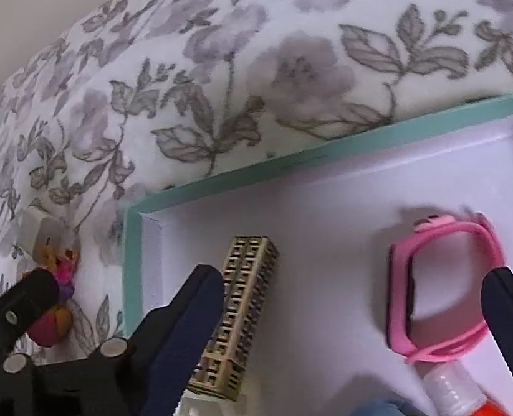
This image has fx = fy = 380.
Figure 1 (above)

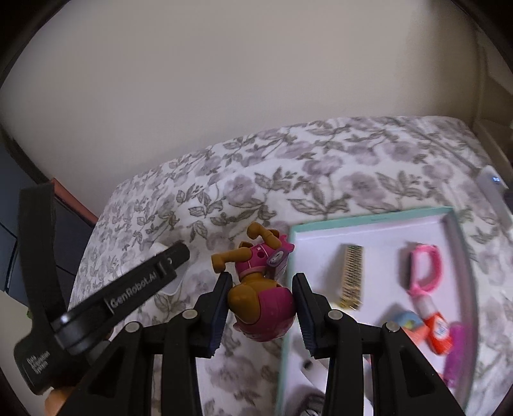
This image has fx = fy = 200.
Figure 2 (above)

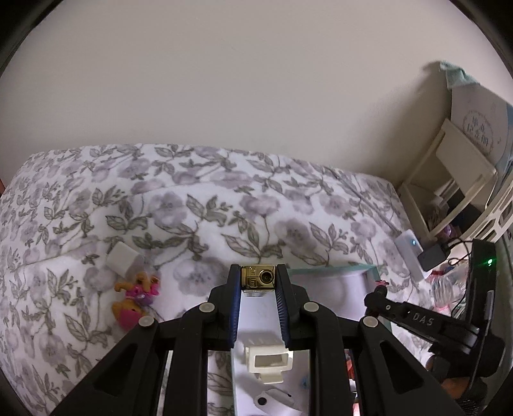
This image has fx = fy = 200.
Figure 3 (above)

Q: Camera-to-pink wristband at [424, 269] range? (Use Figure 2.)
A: About 0.171 m.
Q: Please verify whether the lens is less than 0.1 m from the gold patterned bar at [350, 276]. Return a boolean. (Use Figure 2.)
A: false
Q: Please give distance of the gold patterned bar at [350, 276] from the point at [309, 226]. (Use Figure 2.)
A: The distance is about 0.083 m.
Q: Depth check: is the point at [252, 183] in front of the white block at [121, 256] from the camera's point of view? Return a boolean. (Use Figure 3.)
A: false
